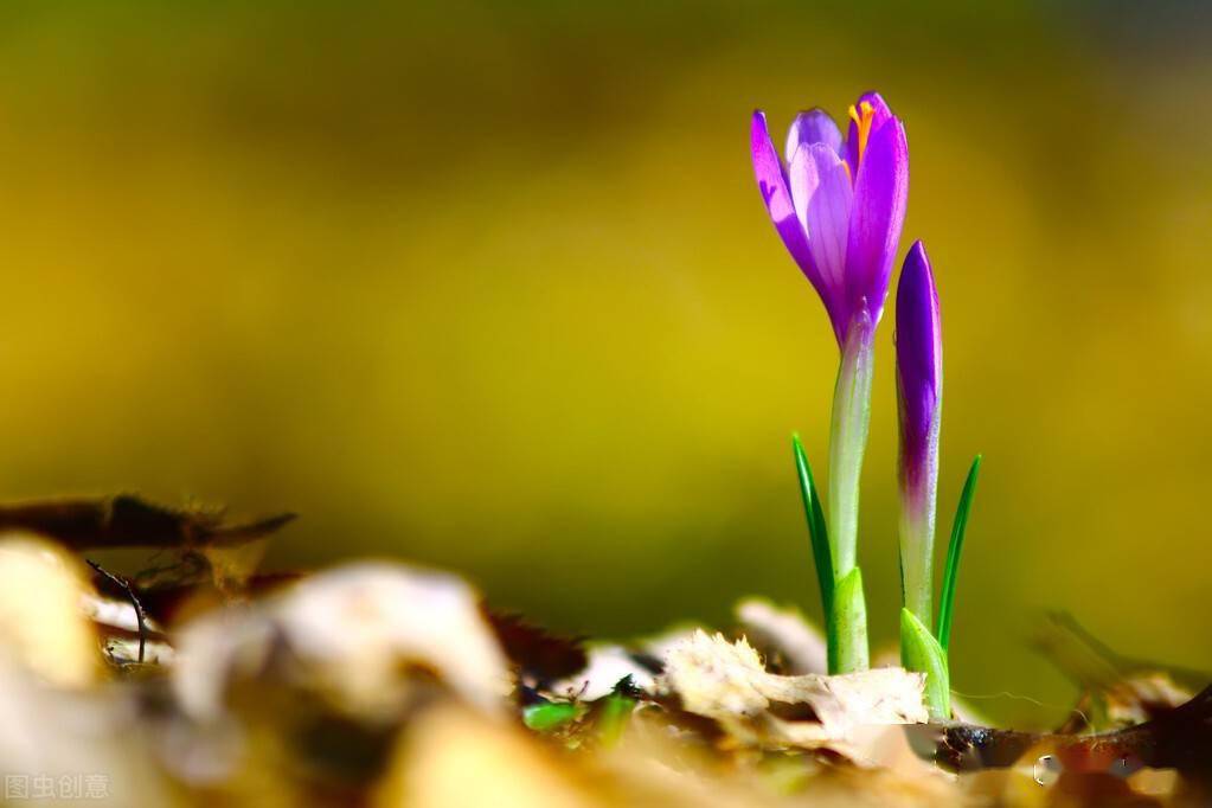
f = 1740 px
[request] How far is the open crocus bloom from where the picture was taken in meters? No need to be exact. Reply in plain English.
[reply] The open crocus bloom lies at roughly 0.26 m from the camera.
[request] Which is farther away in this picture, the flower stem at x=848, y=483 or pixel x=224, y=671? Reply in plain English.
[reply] Given the flower stem at x=848, y=483 and pixel x=224, y=671, the farther one from the lens is the flower stem at x=848, y=483.
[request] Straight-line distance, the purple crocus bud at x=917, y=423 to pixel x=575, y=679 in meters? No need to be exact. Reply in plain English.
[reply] Between the purple crocus bud at x=917, y=423 and pixel x=575, y=679, the distance is 0.07 m.
